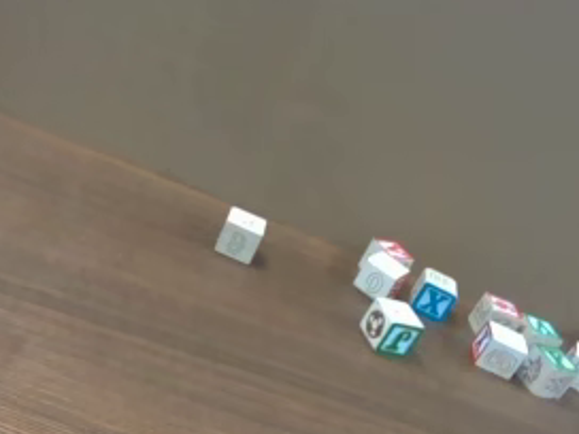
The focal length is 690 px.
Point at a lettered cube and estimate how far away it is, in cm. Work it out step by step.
Position in the image: (499, 345)
Edge pixels: (475, 338), (521, 360)
Span in pixels = √((521 − 475)² + (360 − 338)²) = 51 px
Physical span ≈ 3.8 cm
Depth = focal length × physical span ÷ span in pixels = 690 × 3.8 ÷ 51 = 51.4 cm
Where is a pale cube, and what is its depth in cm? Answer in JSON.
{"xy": [437, 286], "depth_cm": 57.3}
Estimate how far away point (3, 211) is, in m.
0.468
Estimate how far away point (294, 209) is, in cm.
63.3
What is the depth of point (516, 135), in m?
0.583
